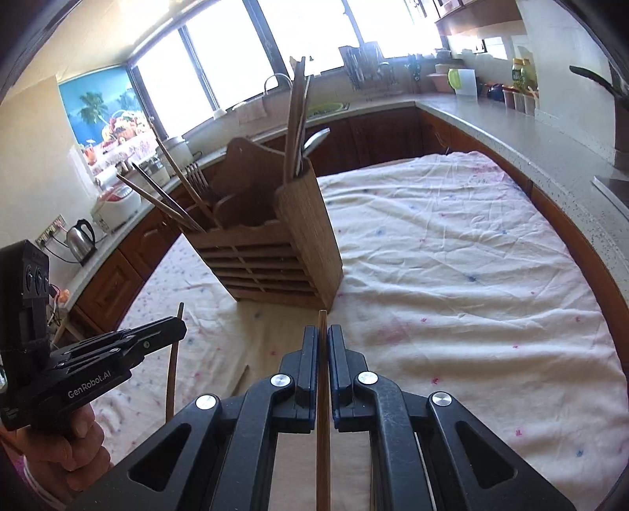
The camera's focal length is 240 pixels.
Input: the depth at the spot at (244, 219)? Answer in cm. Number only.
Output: 22.0
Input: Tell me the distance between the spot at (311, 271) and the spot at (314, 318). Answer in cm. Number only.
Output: 6.1
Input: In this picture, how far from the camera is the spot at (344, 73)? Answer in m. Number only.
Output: 1.228
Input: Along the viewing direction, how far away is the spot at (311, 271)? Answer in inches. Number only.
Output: 8.5
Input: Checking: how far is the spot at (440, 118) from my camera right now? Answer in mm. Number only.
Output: 643
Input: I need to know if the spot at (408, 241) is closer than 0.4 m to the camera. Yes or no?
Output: yes
